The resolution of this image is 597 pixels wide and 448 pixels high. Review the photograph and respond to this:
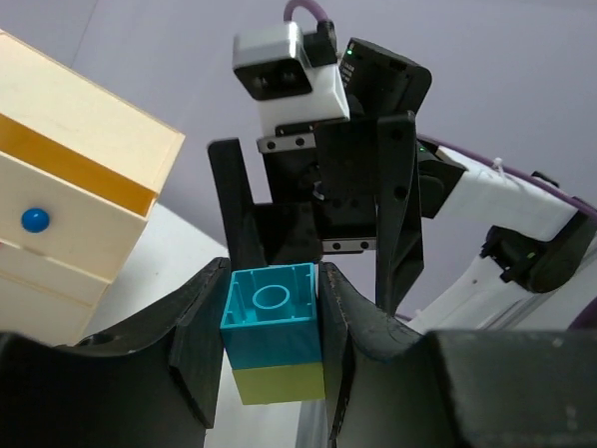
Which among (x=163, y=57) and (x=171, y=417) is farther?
(x=163, y=57)

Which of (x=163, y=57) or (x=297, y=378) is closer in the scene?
(x=297, y=378)

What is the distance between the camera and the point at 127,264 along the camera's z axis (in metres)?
0.610

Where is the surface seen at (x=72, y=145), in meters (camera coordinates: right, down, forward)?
(-0.195, -0.068, 0.331)

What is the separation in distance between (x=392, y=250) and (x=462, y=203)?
0.206 metres

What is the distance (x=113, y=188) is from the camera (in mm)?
353

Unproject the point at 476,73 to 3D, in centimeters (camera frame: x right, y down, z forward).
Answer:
(32.0, -27.0, 70.7)

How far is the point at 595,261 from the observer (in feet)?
2.295

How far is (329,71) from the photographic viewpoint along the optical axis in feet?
0.789

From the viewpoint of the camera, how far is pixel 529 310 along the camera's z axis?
733mm

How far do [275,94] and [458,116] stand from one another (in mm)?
594

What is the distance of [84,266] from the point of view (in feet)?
1.081

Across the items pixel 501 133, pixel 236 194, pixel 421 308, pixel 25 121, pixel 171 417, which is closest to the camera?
pixel 171 417

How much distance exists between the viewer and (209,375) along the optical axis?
0.360ft

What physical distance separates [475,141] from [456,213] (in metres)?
0.425

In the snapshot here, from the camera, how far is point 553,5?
25.86 inches

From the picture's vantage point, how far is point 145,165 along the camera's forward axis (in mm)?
382

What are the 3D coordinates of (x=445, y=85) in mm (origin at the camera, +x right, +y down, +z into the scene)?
(269, -253, 720)

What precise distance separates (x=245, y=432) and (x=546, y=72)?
0.761 m

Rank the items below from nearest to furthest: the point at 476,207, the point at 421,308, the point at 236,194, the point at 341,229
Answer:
the point at 236,194, the point at 341,229, the point at 476,207, the point at 421,308

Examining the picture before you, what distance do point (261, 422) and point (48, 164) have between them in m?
0.412

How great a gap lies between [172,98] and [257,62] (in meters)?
0.629

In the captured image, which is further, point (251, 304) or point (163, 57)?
point (163, 57)
